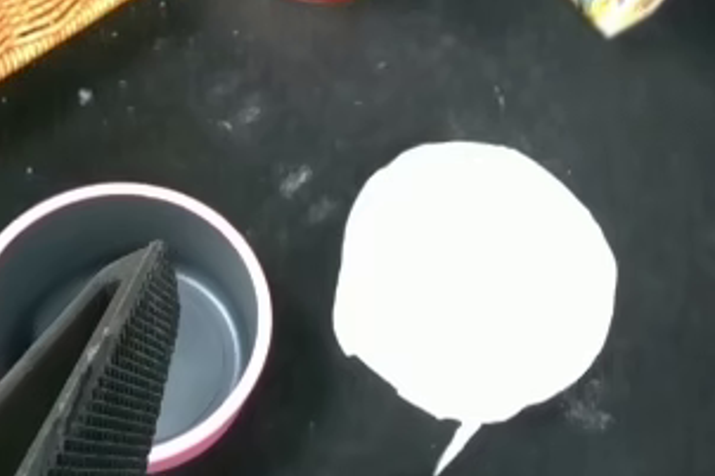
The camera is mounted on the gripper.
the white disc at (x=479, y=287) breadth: 104 millimeters
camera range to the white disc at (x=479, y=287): 276 millimeters
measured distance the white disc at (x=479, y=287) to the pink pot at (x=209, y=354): 101 millimeters
